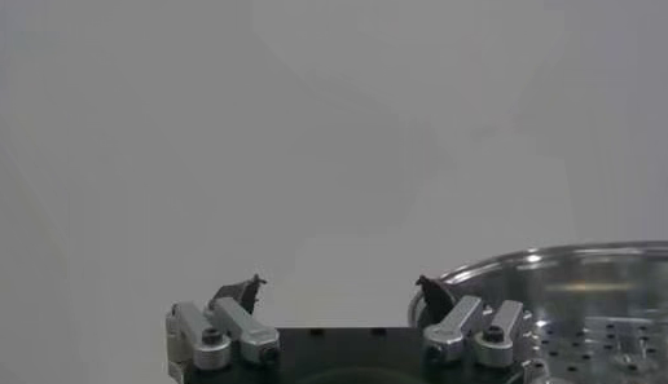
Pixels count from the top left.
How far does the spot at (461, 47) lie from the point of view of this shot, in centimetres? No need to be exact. About 61 centimetres
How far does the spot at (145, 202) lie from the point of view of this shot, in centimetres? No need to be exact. About 59 centimetres
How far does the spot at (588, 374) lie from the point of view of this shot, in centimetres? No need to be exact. About 34 centimetres
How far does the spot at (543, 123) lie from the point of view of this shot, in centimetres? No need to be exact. About 64 centimetres
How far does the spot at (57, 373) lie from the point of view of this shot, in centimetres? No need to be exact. About 60 centimetres
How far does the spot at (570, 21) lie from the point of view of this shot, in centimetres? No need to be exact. About 62 centimetres
